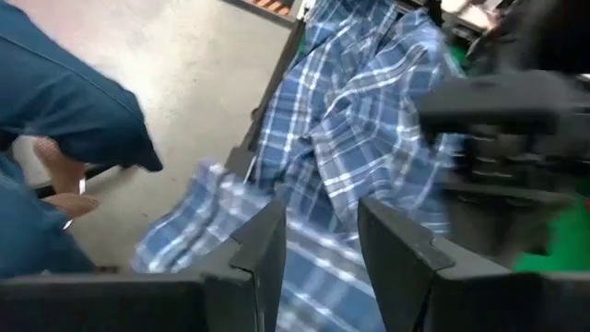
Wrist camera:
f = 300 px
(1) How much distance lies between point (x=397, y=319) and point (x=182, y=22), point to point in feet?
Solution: approximately 5.8 ft
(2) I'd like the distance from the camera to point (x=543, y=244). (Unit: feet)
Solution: approximately 0.6 ft
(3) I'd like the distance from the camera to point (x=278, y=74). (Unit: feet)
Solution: approximately 1.4 ft
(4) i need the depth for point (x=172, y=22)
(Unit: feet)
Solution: approximately 5.0 ft
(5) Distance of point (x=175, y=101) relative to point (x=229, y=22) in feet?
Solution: approximately 2.0 ft
